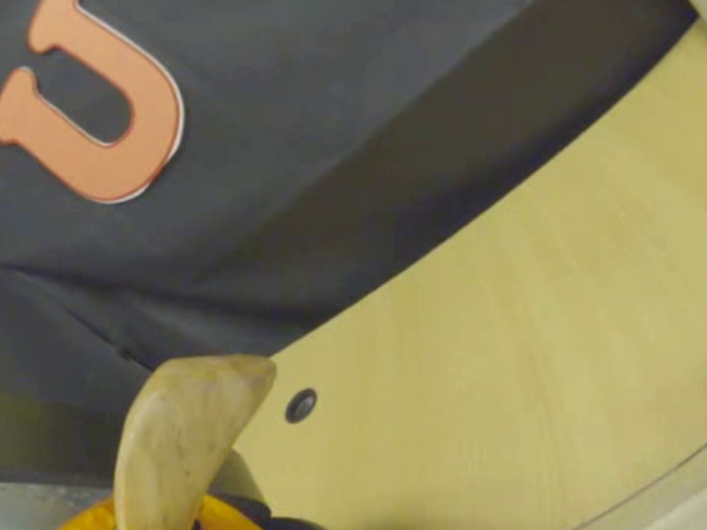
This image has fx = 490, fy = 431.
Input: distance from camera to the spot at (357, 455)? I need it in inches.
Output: It's about 20.2 in away.
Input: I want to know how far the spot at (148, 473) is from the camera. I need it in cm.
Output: About 8.7 cm.
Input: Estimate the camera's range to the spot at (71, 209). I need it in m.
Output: 0.716 m or so.
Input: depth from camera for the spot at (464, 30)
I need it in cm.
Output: Roughly 47.8 cm.
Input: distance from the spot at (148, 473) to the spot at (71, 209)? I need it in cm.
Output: 77.4 cm
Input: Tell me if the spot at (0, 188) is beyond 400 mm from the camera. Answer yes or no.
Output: yes
